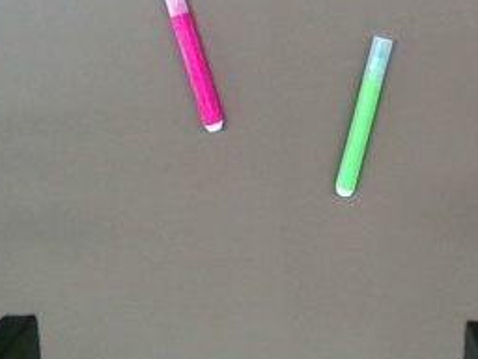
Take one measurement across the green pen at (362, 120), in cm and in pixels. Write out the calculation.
Actual size ≈ 13.4 cm
Endpoints: (343, 197), (384, 38)
Size in pixels = √((384 - 343)² + (197 - 38)²) = 164 px
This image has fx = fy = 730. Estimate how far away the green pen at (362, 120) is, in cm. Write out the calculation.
Distance = focal length × actual size / size in pixels = 730 × 13.4 / 164 = 59.6 cm
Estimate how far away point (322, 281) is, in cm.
60.8
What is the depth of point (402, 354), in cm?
61.5
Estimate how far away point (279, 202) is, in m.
0.60
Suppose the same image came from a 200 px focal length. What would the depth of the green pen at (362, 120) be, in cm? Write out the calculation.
Distance = focal length × actual size / size in pixels = 200 × 13.4 / 164 = 16.3 cm
